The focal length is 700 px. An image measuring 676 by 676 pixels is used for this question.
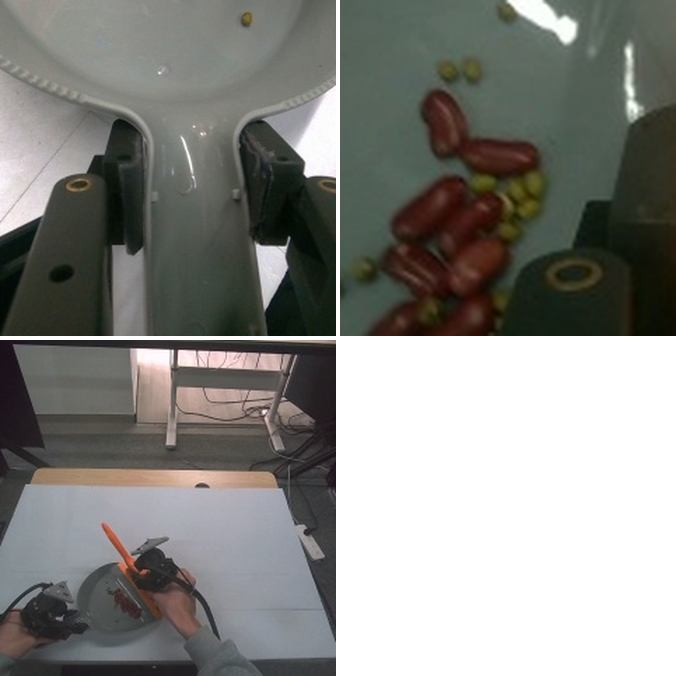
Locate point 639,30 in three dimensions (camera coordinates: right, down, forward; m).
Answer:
(0.029, -0.031, 0.157)

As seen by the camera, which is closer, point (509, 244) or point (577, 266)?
point (577, 266)

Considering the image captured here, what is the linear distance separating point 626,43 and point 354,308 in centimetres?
7.9

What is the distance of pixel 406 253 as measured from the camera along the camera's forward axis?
154 mm

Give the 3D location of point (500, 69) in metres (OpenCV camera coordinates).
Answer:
(-0.001, -0.022, 0.164)

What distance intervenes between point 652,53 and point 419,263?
0.216ft

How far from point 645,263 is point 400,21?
0.379 ft

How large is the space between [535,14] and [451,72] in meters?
0.023

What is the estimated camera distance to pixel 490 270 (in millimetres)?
149

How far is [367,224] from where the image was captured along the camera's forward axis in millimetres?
162

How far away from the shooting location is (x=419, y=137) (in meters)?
0.165

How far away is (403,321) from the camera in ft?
0.493

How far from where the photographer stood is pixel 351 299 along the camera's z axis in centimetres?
15.8

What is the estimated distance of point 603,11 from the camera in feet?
0.529

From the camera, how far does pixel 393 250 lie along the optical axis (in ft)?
0.511

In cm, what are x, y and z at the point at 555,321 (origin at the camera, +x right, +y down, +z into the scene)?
(0.5, 1.4, 6.7)

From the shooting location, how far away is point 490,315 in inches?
5.80

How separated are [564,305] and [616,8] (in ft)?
0.349

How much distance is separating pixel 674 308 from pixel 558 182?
0.076 m
